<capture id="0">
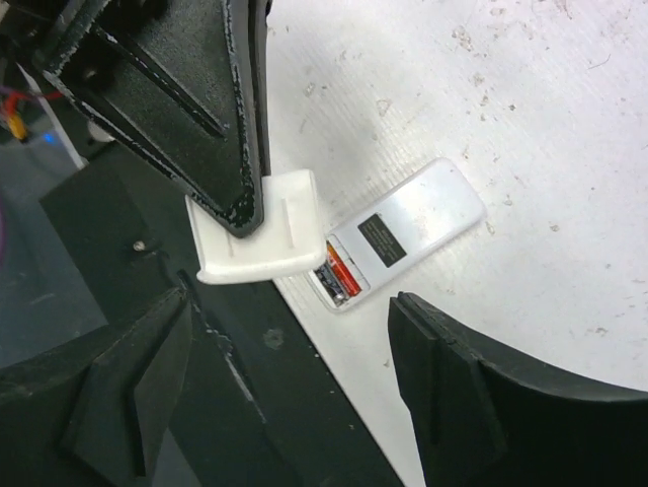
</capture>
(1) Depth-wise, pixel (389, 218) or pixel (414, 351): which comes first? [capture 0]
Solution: Pixel (414, 351).
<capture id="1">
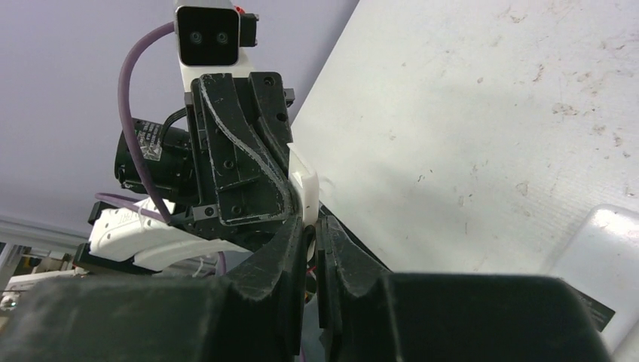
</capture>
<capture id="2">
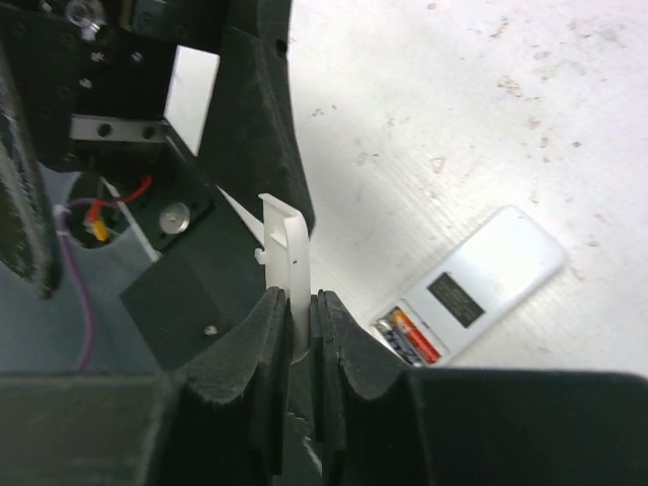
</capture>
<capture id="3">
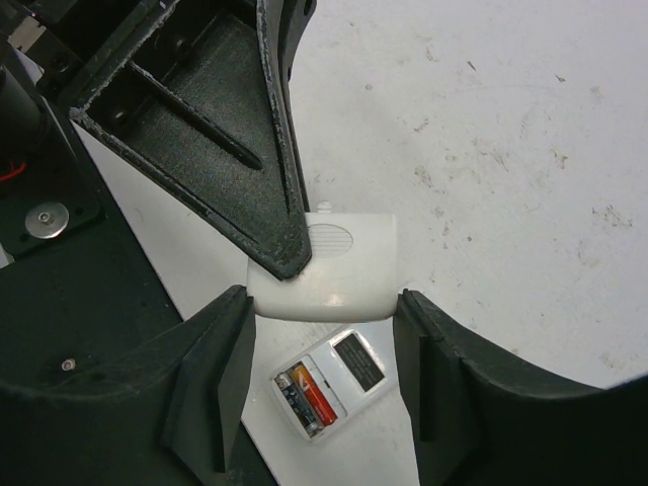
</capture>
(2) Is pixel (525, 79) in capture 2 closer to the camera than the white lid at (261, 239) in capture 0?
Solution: Nope.
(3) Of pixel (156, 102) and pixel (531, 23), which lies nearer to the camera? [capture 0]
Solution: Pixel (156, 102).
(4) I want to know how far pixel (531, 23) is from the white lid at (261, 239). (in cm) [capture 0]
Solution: Roughly 30.4 cm.
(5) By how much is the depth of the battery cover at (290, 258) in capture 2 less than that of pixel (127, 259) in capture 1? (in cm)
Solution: 32.9 cm.
